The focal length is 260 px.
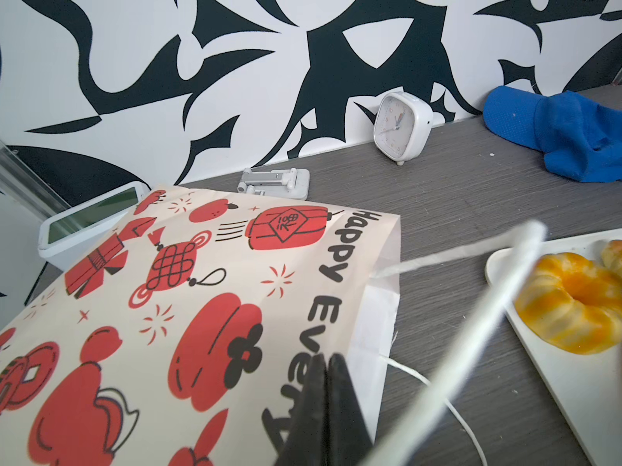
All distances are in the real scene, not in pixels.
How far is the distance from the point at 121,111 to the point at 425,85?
1.691 ft

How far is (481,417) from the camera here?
0.228m

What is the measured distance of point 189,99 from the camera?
0.413 metres

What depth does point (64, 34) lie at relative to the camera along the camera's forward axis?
0.335 metres

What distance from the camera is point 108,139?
0.433 metres

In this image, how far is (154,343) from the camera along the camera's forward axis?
155 mm

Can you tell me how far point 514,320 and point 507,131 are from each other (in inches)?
13.45

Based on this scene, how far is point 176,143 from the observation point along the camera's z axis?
1.497ft

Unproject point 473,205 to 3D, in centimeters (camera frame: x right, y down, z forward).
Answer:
(23.8, -3.8, 36.6)

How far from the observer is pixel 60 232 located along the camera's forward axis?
364 millimetres

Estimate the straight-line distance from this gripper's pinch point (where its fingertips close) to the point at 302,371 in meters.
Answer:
0.017

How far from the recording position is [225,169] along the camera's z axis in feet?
1.663

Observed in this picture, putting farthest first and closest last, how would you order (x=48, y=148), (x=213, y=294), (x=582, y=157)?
(x=48, y=148), (x=582, y=157), (x=213, y=294)

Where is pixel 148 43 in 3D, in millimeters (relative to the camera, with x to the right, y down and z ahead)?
(-219, -241, 356)

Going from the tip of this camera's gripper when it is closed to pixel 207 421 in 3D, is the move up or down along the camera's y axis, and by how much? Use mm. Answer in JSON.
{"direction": "down", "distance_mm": 26}

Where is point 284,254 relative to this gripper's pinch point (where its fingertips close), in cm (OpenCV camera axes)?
(-2.0, -3.5, 6.7)

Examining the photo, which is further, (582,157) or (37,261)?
(37,261)

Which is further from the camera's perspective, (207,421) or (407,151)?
(407,151)

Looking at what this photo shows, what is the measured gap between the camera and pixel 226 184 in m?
0.464

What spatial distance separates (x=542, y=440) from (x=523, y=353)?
6.6 cm

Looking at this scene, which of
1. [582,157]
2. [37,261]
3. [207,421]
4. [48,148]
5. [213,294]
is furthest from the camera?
[37,261]

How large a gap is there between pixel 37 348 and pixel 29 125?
388 mm

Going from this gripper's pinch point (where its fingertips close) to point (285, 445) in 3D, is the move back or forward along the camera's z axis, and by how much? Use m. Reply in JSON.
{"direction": "back", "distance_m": 0.036}

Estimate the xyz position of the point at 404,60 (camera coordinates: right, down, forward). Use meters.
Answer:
(0.162, -0.280, 0.433)

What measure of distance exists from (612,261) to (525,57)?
1.345ft

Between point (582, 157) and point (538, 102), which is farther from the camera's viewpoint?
point (538, 102)

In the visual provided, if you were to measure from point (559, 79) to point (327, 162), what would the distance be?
54.0 cm
